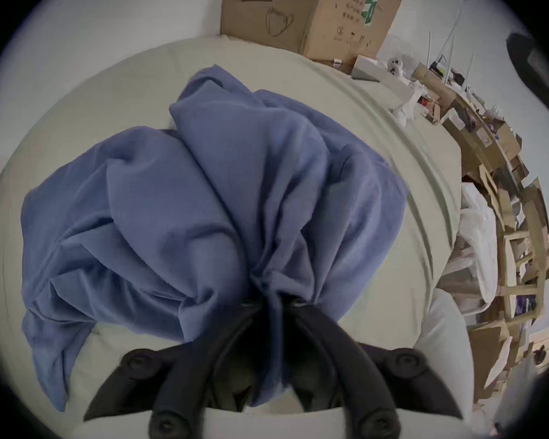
(1) Determine whether pixel column 290, row 154 is positioned at a distance of less than 6 centimetres from the camera. Answer yes or no.
Solution: No
(2) Estimate how far pixel column 177, row 211 lies from pixel column 189, row 104 in the physical scene. Roughly is fine.
Solution: Straight line: 11 centimetres.
(3) From the camera's point of view, how much farther is pixel column 323, row 105 than pixel column 149, row 256? Roughly is fine.
Solution: 15 centimetres more distance.
(4) For this image, is the camera closer to pixel column 208, row 252 or not, when compared with pixel column 189, row 104? Answer yes or no.
Solution: Yes
(5) Could you estimate how far pixel column 177, row 211 is from the camera? Roughly is fine.
Solution: That's 10 centimetres.
(6) From the camera, how far is pixel column 200, row 114? Roughly is fine.
Solution: Estimated at 12 centimetres.
(7) how far apart pixel column 323, row 105 and pixel column 200, row 114
Roughly is fine.
Solution: The distance is about 21 centimetres.
(8) Quick check: how far is pixel column 208, row 252 from pixel column 290, row 154? Roughly is fine.
Solution: Looks like 8 centimetres.
